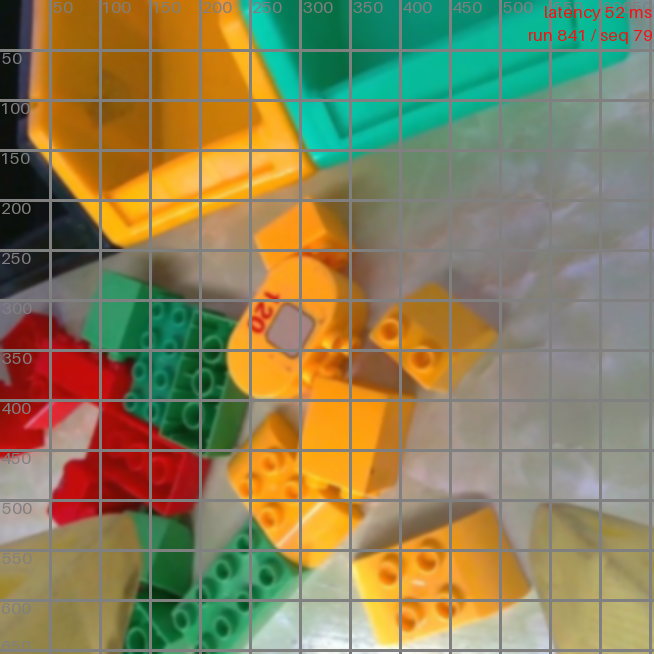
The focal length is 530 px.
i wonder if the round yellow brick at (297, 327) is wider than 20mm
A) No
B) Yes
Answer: B)
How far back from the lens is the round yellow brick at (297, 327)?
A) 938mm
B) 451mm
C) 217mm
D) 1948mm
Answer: C)
